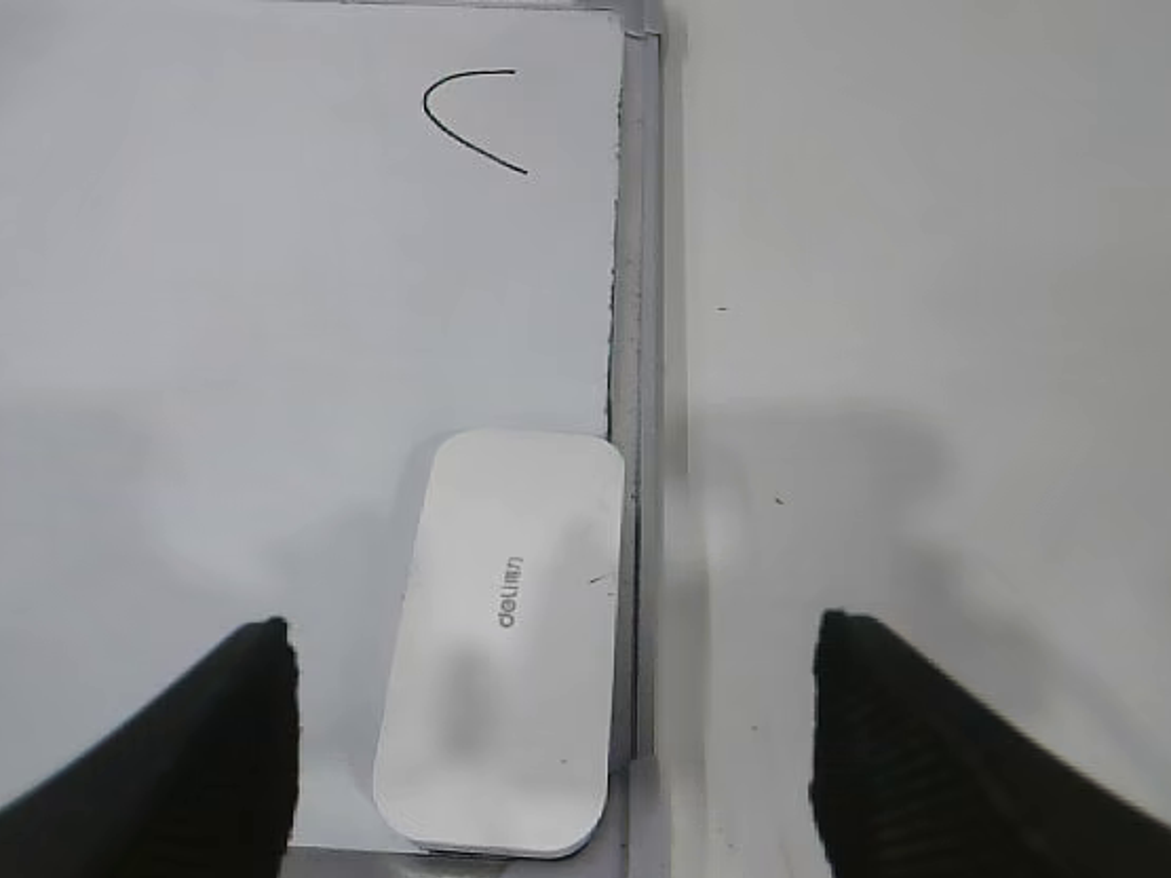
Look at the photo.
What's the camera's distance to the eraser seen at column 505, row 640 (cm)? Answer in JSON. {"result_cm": 29.3}
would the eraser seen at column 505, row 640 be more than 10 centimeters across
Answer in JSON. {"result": false}
